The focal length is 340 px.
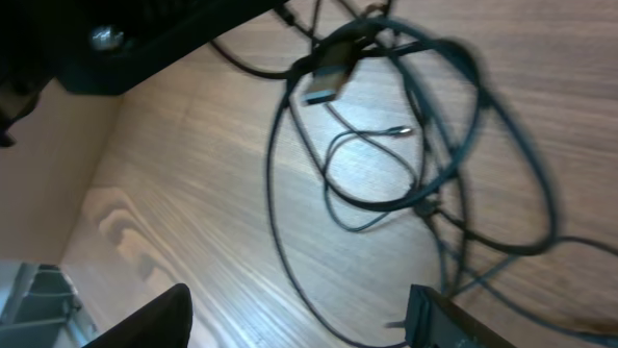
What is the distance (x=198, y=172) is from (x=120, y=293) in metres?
0.273

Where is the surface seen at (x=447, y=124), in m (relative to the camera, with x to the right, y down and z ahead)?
(0.137, -0.049, 0.334)

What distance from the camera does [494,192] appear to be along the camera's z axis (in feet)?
0.977

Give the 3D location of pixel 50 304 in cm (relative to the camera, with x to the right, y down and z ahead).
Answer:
(-161.4, 81.6, 205.3)

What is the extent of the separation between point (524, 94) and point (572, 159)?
69 mm

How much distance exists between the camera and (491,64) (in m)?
0.323

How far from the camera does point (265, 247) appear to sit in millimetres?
427

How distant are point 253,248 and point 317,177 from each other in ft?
0.424

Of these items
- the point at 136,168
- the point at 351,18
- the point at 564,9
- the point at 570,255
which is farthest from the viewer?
the point at 136,168

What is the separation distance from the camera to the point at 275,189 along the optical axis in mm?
440

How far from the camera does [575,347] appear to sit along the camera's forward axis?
246mm

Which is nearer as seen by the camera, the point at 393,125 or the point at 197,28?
the point at 197,28

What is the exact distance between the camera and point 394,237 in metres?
0.339

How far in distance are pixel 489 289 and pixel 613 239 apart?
0.308ft

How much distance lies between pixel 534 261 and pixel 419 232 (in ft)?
0.307

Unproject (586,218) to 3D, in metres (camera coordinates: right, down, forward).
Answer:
(0.213, 0.034, 0.259)

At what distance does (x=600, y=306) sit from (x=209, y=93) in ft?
1.800

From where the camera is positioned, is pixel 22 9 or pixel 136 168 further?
pixel 136 168

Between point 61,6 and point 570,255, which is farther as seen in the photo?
point 570,255

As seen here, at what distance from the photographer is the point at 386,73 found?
0.385m

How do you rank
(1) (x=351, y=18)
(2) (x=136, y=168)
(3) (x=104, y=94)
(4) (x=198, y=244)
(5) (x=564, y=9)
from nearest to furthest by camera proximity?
(3) (x=104, y=94)
(5) (x=564, y=9)
(1) (x=351, y=18)
(4) (x=198, y=244)
(2) (x=136, y=168)

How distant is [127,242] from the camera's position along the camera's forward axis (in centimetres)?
61.3

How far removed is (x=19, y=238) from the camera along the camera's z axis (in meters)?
0.684
